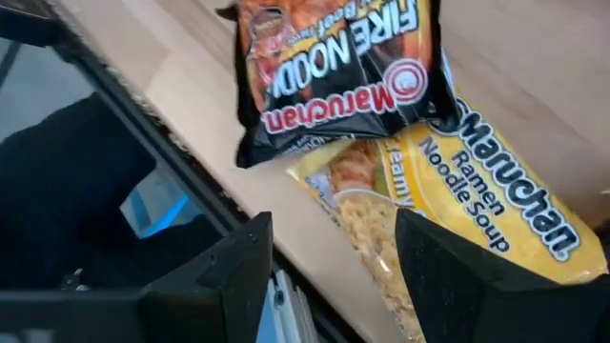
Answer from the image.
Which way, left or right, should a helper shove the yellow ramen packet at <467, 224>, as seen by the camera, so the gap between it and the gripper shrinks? Left.
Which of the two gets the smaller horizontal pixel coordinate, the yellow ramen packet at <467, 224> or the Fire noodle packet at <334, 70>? The Fire noodle packet.
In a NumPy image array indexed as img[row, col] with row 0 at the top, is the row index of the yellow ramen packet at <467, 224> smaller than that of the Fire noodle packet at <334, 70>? No.
